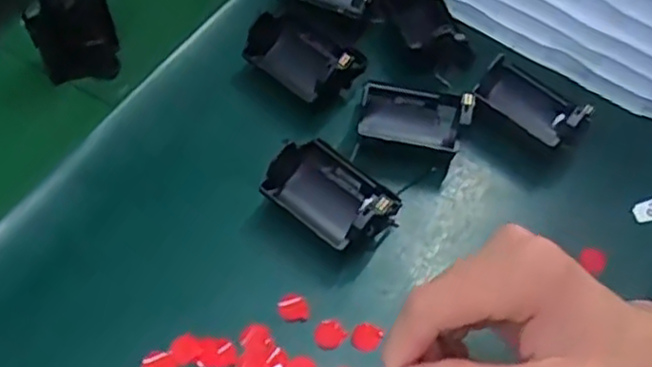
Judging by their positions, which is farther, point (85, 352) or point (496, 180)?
point (496, 180)

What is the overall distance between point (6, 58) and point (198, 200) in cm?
19.1

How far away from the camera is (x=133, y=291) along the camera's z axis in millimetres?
390

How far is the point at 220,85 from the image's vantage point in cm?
46.1

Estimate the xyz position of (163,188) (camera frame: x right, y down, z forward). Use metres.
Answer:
(-0.099, 0.003, 0.412)

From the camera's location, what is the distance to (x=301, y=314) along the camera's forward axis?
378mm

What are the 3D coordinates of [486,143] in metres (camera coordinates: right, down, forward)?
(0.109, -0.027, 0.458)

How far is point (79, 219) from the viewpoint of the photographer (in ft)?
1.32

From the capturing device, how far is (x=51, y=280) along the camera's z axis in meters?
0.39

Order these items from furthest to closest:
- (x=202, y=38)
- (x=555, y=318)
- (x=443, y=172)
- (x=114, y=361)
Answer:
(x=202, y=38), (x=443, y=172), (x=114, y=361), (x=555, y=318)

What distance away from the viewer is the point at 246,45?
46.1 centimetres

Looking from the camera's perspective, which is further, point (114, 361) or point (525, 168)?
point (525, 168)

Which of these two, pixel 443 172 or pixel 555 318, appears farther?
pixel 443 172

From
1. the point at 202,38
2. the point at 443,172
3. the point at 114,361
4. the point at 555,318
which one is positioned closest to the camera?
the point at 555,318

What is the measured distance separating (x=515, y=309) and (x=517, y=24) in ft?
0.96

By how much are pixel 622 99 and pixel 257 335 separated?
304 mm

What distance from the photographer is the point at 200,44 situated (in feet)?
1.57

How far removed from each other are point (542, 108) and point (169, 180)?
0.837 feet

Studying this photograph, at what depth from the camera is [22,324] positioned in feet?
1.25

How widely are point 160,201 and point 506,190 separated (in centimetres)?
22.3

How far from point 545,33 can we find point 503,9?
0.114 ft

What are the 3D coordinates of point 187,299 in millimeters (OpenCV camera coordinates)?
(-79, 66, 383)

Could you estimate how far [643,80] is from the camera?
0.46 metres
